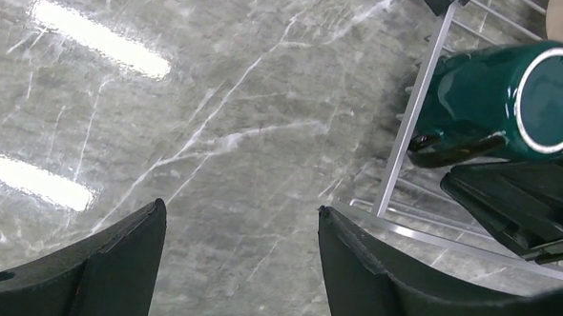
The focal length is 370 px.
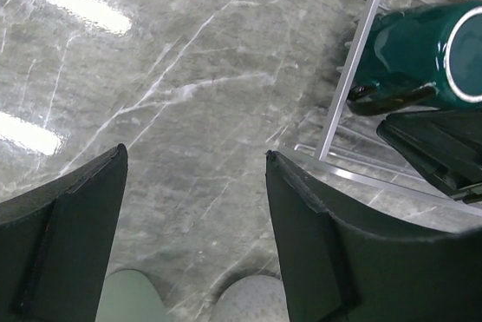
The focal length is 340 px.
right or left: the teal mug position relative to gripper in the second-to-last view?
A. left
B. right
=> B.
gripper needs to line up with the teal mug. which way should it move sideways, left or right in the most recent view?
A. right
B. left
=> A.
